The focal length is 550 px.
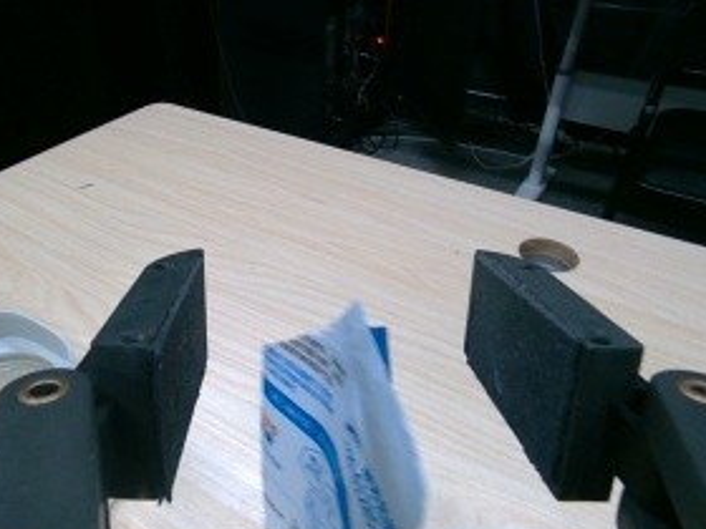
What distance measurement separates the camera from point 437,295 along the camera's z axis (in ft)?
1.45

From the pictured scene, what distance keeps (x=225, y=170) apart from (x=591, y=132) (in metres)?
1.69

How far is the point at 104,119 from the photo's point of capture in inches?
59.36

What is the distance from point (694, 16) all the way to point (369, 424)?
1.07m

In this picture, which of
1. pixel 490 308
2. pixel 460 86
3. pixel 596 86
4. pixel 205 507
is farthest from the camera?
pixel 460 86

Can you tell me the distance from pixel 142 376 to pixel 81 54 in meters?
1.59

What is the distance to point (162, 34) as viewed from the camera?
145.1 cm

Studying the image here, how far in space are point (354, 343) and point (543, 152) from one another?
5.559 ft

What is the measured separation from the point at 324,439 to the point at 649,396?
0.10 meters

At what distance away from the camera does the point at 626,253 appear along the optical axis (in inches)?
20.01

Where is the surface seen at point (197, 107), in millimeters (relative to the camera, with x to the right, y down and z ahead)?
(-472, -479, 1618)

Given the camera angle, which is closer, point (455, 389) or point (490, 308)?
point (490, 308)

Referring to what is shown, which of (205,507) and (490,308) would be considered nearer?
(490,308)

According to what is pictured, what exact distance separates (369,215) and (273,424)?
0.37 m

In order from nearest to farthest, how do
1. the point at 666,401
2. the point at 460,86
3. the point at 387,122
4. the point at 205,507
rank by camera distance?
the point at 666,401, the point at 205,507, the point at 460,86, the point at 387,122

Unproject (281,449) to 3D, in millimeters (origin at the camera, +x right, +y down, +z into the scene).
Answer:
(-23, 58, 172)

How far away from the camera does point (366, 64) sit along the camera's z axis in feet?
6.73

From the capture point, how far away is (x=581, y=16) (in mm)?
1476

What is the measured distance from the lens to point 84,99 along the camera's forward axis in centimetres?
141.7

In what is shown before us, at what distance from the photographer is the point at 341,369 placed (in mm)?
145

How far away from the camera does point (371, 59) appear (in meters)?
2.04

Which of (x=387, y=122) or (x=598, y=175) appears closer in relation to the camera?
(x=598, y=175)

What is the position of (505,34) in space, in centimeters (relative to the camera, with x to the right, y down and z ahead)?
(51.4, -78.8, 192.1)
